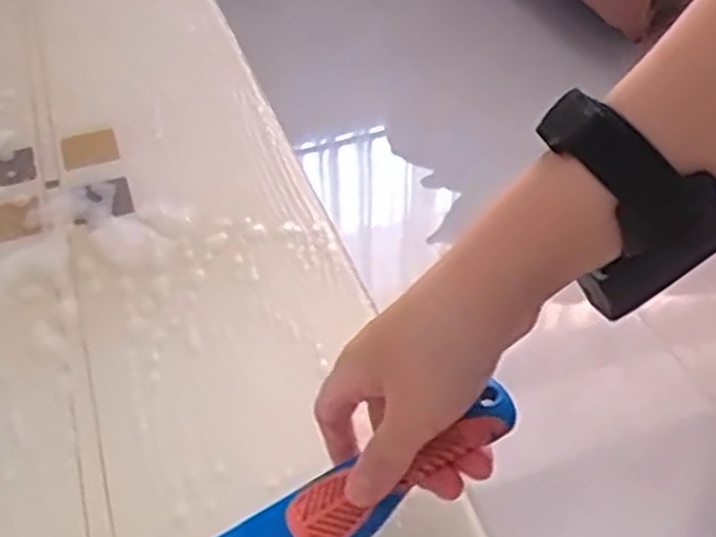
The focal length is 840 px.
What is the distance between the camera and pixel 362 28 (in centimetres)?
189.4

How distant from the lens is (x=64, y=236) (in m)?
0.530

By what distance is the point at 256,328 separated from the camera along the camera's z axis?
485mm

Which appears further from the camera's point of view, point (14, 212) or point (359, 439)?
point (14, 212)

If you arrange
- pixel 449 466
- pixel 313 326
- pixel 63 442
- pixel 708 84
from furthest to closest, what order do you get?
pixel 313 326 > pixel 63 442 > pixel 449 466 > pixel 708 84

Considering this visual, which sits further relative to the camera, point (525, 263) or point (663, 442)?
point (663, 442)

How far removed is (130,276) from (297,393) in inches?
5.33

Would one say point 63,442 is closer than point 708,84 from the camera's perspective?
No

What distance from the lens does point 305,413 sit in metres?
0.446

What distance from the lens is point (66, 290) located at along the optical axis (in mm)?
500

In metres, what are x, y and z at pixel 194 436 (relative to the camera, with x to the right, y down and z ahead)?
(-0.085, 0.085, 0.437)

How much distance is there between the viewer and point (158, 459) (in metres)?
0.426

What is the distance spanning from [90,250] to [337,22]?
4.699 feet

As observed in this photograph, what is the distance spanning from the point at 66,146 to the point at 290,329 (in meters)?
0.240

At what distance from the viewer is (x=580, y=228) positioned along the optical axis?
318 mm

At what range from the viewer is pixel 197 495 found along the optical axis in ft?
1.363

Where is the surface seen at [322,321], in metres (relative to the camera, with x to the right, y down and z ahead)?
(-0.022, 0.029, 0.489)

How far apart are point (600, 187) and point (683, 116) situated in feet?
0.119

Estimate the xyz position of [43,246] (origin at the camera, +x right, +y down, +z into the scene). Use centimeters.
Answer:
(-20.2, -1.4, 52.4)

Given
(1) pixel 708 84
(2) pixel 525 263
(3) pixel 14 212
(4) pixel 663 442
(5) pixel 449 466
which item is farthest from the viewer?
(4) pixel 663 442

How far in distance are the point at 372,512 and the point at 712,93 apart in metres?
0.211

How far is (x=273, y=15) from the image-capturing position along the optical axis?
1.781 metres

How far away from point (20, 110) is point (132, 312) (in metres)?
0.260
